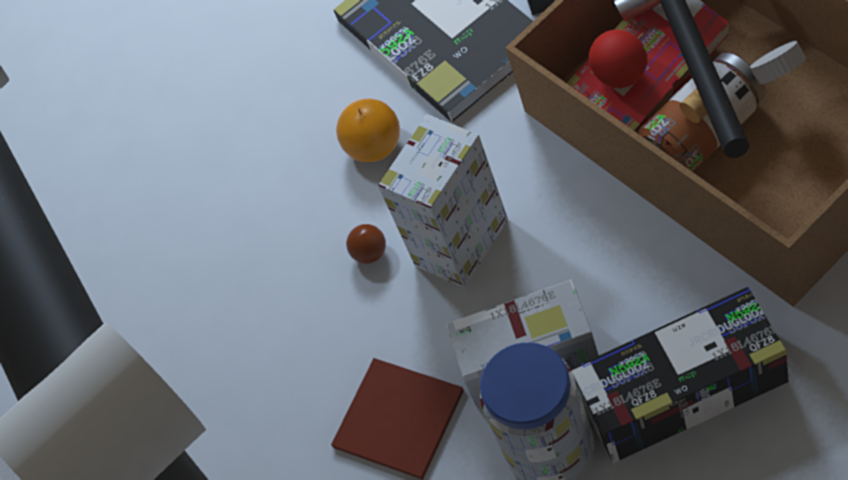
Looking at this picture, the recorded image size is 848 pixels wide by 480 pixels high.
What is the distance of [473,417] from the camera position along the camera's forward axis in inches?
66.84

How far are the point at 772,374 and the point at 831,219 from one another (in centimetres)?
15.8

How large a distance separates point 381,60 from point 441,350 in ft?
1.269

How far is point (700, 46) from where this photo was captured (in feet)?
5.564

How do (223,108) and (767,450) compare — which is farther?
(223,108)

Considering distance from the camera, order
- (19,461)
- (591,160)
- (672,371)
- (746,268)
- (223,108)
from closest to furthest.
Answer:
(19,461), (672,371), (746,268), (591,160), (223,108)

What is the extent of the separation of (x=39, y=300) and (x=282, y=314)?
647 millimetres

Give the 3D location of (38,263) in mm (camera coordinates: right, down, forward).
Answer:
(-274, 17, 1201)

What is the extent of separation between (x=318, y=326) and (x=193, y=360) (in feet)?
0.458

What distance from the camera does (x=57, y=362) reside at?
1.130 m

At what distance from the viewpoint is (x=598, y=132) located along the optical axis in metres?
1.741

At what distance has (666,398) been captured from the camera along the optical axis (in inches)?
62.37

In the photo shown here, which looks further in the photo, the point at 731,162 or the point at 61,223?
the point at 61,223

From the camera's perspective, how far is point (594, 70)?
176.3 cm

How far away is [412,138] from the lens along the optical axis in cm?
168.1

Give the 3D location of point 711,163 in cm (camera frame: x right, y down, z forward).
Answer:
(30.3, -8.0, 178.1)

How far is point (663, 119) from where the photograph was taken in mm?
1739

